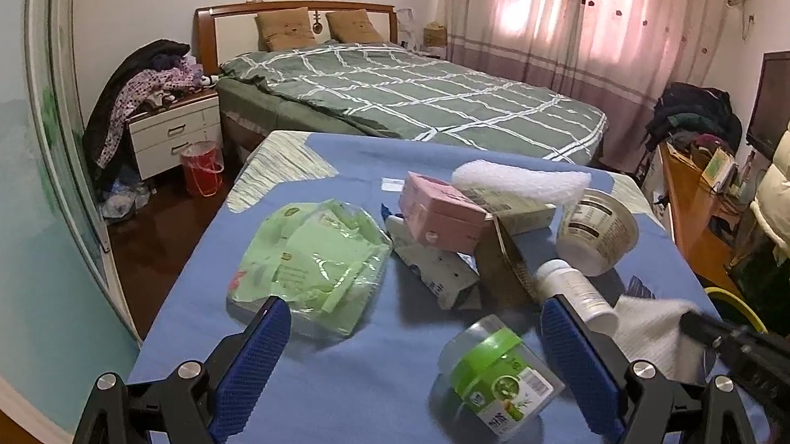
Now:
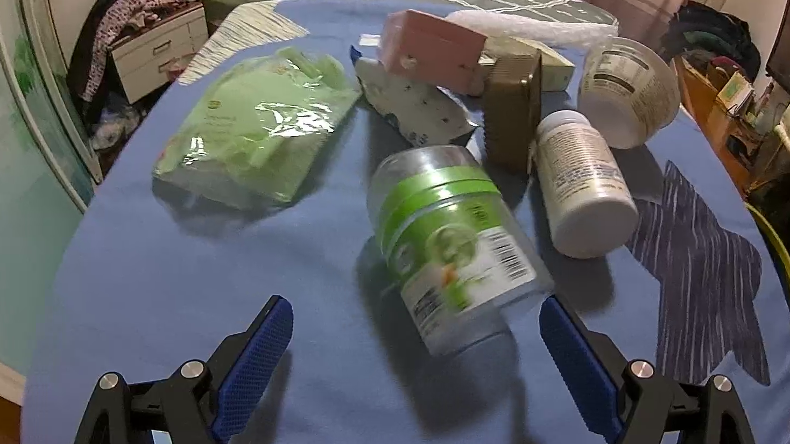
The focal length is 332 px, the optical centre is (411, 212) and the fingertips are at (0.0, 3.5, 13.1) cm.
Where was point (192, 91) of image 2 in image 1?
[243, 221]
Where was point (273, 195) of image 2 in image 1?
[337, 330]
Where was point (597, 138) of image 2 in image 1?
[577, 275]
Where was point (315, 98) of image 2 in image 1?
[357, 252]
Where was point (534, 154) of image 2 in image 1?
[534, 295]
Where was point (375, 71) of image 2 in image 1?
[402, 229]
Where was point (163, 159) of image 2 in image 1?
[238, 289]
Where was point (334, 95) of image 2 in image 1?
[370, 248]
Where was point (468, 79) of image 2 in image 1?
[474, 248]
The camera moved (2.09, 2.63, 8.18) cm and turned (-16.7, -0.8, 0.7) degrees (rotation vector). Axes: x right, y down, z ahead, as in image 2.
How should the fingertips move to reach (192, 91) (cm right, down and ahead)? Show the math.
Match in image 1: (243, 221)
Lens distortion: too large to triangulate
Estimated depth ≈ 23.5 cm
Right of the camera ≈ -19.7 cm
Down from the camera ≈ -10.9 cm
Offset = (right, down, depth) − fingertips = (-19.7, -10.9, 23.5) − (0.0, 3.5, 13.1) = (-19.7, -14.4, 10.4) cm
Is that point where the fingertips would close? no
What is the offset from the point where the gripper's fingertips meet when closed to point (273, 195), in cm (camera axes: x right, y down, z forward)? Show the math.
Match in image 1: (337, 330)
Lens distortion: small
With the camera's turn undone = (337, 330) rotated by (16.7, 0.8, -0.7) degrees = (347, 229)
Shift in x = 347 − 273 = 74 px
Pixels from centre = 347 − 411 = -64 px
Depth = (focal length × move right − pixels from centre × move ahead) ÷ shift = (332 × 2.09 − (-64) × 8.18) ÷ 74 = (693.88 − (-523.52)) ÷ 74 = 1217.4 ÷ 74 = 16.5 cm
Right of the camera ≈ -7.3 cm
Down from the camera ≈ -0.9 cm
Offset = (right, down, depth) − fingertips = (-7.3, -0.9, 16.5) − (0.0, 3.5, 13.1) = (-7.3, -4.4, 3.4) cm
Is that point where the fingertips would close? no
